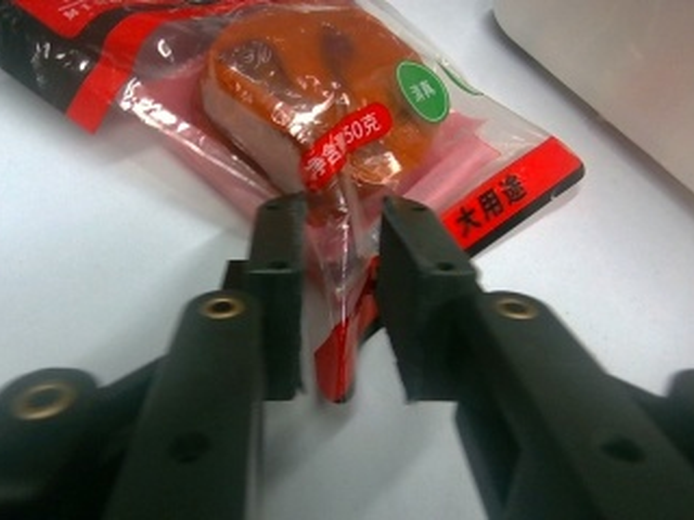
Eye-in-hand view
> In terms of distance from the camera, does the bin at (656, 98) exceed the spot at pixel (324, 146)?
yes
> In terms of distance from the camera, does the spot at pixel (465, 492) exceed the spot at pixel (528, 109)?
no
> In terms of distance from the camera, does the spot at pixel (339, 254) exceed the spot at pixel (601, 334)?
no
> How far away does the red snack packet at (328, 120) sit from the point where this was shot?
~99 mm
